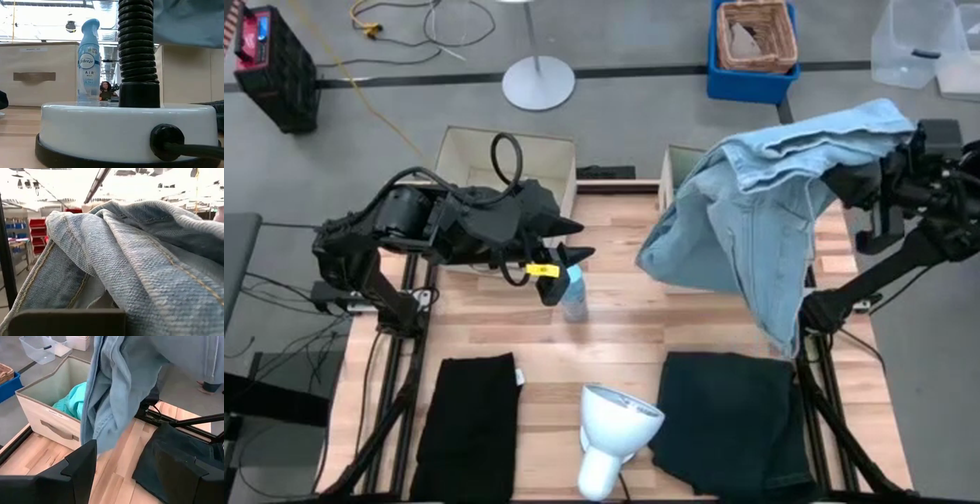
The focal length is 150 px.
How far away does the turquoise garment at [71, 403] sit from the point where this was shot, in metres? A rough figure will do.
Approximately 0.5 meters.

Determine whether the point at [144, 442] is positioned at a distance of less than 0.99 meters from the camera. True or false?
True

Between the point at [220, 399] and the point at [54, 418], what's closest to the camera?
Looks like the point at [54, 418].

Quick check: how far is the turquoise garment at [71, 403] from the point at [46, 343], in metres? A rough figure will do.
They're about 2.4 meters apart.

